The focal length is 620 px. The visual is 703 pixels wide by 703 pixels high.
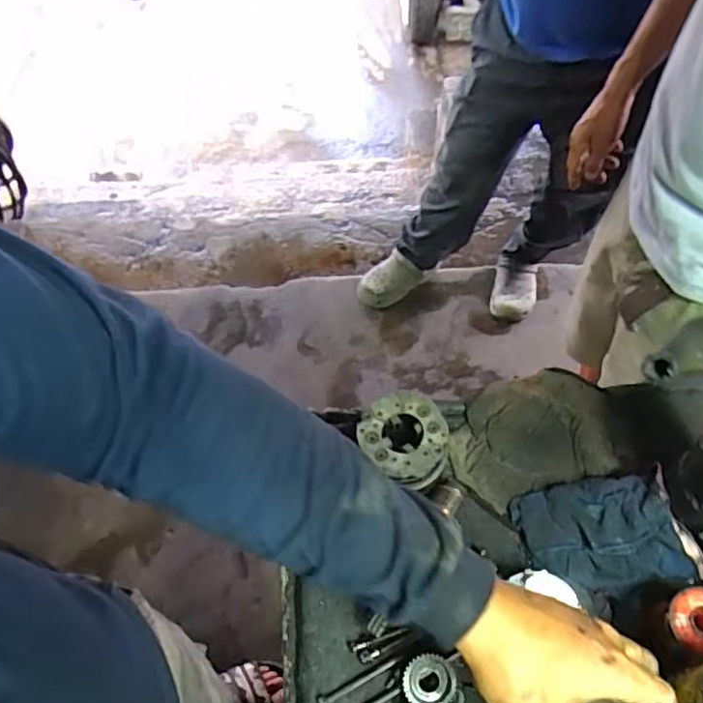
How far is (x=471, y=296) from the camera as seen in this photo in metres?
1.75

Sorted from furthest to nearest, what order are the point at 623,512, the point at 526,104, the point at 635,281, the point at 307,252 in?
the point at 307,252 → the point at 526,104 → the point at 635,281 → the point at 623,512

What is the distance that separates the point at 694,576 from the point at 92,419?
0.48 meters

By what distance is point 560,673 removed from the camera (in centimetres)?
32.8

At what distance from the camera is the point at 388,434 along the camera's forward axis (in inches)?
19.36

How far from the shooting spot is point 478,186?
4.662 ft

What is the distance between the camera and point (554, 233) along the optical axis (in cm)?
155.6

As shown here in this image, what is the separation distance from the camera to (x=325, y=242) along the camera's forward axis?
2210 millimetres

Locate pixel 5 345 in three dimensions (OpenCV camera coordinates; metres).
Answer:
(-0.137, 0.001, 0.264)

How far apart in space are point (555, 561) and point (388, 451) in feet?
0.63

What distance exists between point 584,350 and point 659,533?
537 millimetres

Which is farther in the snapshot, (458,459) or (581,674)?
(458,459)

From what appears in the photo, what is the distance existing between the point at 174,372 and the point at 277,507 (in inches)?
3.55

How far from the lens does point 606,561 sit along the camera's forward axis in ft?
1.65

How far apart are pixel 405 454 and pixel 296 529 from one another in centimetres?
15.6

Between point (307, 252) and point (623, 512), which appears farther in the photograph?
point (307, 252)

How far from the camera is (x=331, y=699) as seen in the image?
1.544ft

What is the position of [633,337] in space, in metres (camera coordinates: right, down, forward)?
(0.396, -0.012, 0.833)

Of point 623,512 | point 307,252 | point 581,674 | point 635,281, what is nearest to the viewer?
point 581,674

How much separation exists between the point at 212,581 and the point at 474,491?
1.01 m

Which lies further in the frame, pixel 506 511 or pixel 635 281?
pixel 635 281

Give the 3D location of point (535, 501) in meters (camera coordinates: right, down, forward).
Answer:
(0.173, 0.143, 0.546)

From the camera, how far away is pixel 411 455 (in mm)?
476
